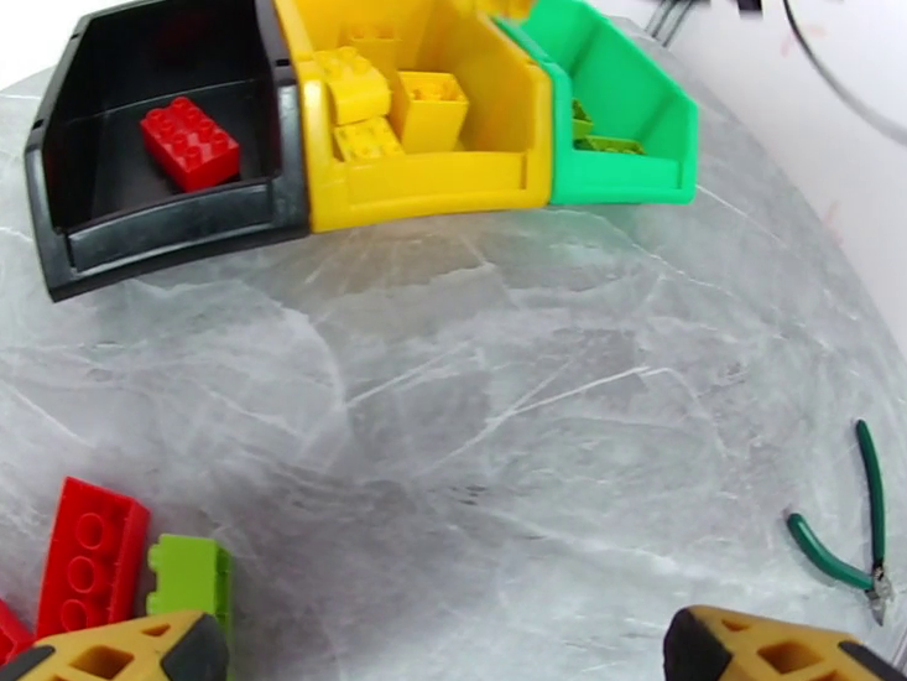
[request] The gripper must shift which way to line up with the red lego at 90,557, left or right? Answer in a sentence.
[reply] In the photo, the red lego at 90,557 is found to the left of the gripper.
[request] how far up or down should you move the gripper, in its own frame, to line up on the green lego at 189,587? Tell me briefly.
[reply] Shift 3.3 cm down.
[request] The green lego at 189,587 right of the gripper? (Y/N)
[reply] N
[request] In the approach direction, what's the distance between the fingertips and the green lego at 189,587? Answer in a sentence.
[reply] To be level with the green lego at 189,587, the gripper must still advance 3.6 cm.
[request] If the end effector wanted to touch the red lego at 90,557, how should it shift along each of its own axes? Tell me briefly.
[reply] Go 12.6 cm left, 3.1 cm down and 3.9 cm forward.
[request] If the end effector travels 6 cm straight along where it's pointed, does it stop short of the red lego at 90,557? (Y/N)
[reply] N
